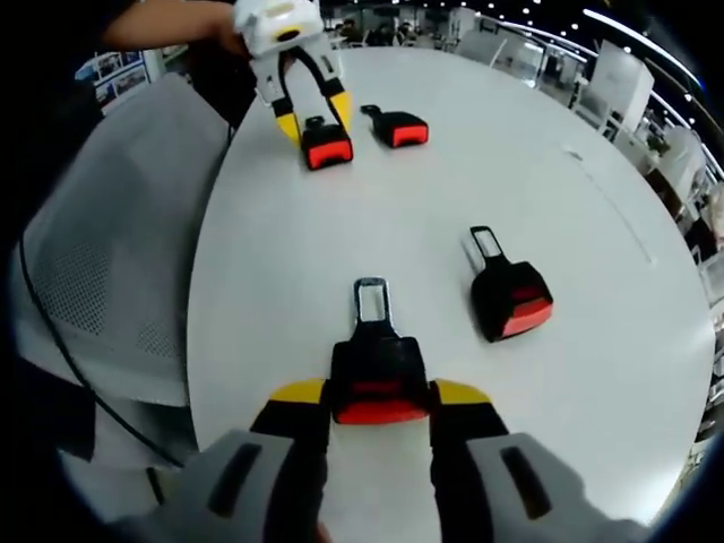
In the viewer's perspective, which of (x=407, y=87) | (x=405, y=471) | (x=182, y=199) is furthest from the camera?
(x=407, y=87)

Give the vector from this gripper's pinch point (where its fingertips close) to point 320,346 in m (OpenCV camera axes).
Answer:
(-0.035, -0.019, 0.016)

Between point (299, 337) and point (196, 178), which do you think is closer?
point (299, 337)

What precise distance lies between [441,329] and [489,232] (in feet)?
0.323

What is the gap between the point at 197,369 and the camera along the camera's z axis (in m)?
0.131

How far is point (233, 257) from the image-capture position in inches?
7.03

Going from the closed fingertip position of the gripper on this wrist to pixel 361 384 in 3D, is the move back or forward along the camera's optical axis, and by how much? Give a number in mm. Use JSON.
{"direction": "back", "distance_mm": 22}

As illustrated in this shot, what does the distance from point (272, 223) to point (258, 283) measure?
0.197ft

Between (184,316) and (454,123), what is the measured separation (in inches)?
16.55

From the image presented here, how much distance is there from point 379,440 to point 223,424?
10.2 centimetres

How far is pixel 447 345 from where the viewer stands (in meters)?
0.139

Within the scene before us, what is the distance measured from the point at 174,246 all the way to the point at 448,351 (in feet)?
0.880

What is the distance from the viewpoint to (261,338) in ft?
0.473

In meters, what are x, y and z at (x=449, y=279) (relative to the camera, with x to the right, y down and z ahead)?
(0.056, 0.002, 0.162)

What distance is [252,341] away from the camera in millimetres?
144

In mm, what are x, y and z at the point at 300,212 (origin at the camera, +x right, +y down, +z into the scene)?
(-62, -58, 200)

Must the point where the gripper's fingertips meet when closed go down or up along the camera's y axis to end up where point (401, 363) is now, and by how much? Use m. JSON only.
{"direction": "up", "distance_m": 0.019}

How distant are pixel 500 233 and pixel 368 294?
126 mm

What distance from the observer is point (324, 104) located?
1.141 feet

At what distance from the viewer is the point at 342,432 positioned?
11.5 cm

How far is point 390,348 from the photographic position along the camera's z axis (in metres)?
0.119

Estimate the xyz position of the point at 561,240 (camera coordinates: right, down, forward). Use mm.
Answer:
(190, -37, 180)

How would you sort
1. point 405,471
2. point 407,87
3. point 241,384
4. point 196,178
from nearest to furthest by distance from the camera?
point 405,471
point 241,384
point 196,178
point 407,87

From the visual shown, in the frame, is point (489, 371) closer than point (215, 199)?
Yes

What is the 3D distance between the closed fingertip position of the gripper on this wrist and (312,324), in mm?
57

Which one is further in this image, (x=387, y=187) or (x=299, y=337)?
(x=387, y=187)

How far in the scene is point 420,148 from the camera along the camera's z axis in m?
0.250
